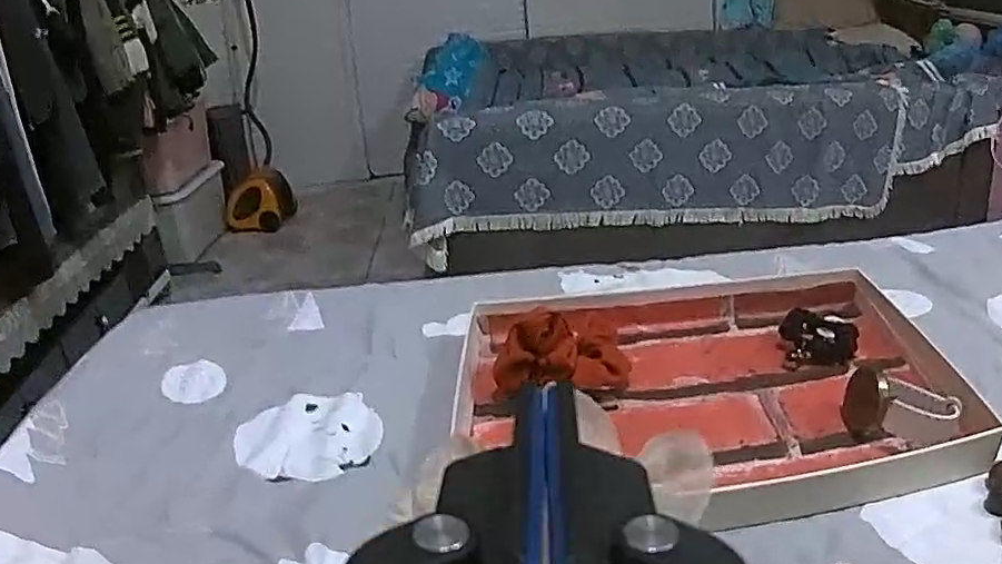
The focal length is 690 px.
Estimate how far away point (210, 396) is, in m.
0.481
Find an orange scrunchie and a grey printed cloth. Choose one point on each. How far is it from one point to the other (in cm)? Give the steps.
Orange scrunchie: pixel (547, 345), depth ≈ 46.0 cm
Grey printed cloth: pixel (652, 129), depth ≈ 161.1 cm
Difference across the image ≈ 39.9 cm
Depth difference = 161.1 − 46.0 = 115.1 cm
Total distance = √(difference across the image² + depth difference²) = √(39.9² + 115.1²) = 121.8 cm
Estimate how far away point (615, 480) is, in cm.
9.5
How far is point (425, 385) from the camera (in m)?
0.496
